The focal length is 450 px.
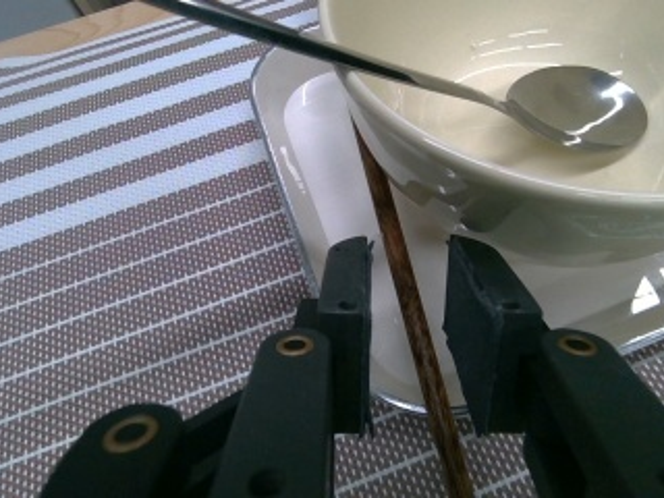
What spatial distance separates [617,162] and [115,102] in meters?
0.20

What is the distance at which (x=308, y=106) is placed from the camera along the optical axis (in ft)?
0.59

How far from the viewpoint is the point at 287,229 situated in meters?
0.15

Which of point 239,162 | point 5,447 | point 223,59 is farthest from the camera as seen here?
point 223,59

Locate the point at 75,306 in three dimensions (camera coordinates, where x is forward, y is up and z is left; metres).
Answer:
(0.153, -0.019, 0.084)

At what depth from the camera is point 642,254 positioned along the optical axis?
9.3 cm

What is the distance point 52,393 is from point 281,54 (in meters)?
0.14

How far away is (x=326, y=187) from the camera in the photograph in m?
0.16

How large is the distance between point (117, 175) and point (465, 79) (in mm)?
135

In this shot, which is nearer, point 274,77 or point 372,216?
point 372,216

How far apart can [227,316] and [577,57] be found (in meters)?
0.14

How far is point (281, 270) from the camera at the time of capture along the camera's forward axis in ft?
0.48

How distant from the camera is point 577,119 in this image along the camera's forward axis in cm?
14.0

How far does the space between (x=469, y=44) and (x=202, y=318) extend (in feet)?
0.41

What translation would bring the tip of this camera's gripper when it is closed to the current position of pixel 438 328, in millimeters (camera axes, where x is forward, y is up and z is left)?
(15, -16, -13)

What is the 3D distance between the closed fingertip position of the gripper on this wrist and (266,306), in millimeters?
50

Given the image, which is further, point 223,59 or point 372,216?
point 223,59

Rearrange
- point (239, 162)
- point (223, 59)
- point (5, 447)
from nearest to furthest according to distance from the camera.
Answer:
point (5, 447), point (239, 162), point (223, 59)

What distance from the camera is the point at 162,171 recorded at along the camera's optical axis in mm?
176

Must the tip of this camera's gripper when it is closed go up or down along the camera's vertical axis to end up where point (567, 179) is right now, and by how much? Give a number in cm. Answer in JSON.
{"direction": "up", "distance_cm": 2.9}

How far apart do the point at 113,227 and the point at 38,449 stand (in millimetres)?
74

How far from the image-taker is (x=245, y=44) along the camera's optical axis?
206 mm

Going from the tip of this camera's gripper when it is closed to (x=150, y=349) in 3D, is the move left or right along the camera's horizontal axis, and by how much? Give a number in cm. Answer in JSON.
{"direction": "left", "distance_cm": 7.3}

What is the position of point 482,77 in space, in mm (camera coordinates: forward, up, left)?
(147, 57, -50)

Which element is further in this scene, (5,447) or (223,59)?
(223,59)

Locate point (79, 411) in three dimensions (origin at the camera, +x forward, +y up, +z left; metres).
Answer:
(0.135, -0.048, 0.073)

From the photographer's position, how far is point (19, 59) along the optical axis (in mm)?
254
